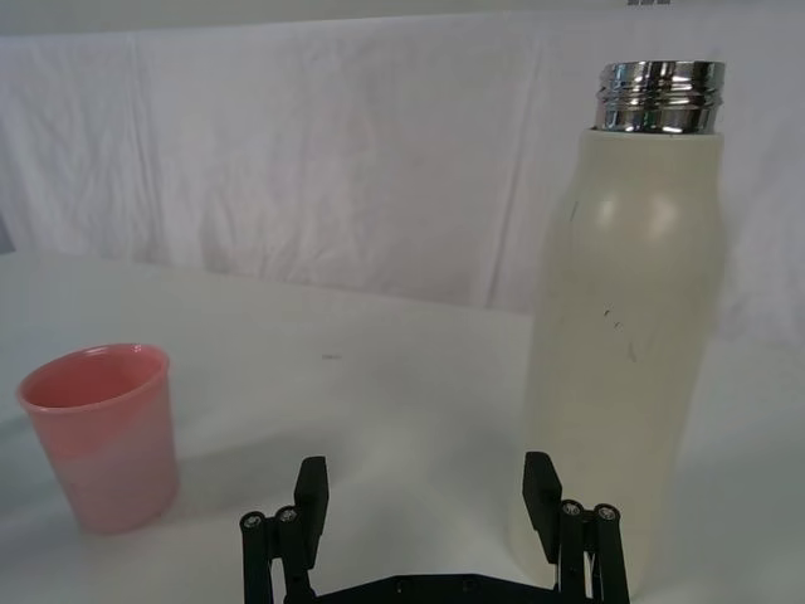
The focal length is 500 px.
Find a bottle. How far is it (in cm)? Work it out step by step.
Position in the image: (633, 254)
Endpoints: (537, 300), (707, 334)
Size in the image = sqrt((707 - 537)**2 + (334 - 300)**2) = 173 px
Actual size ~ 6.3 cm
Distance from the camera = focal length * actual size / size in the image = 500 * 6.3 / 173 = 18.2 cm
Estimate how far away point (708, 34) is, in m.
0.462
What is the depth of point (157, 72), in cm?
66.5
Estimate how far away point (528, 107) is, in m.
0.529
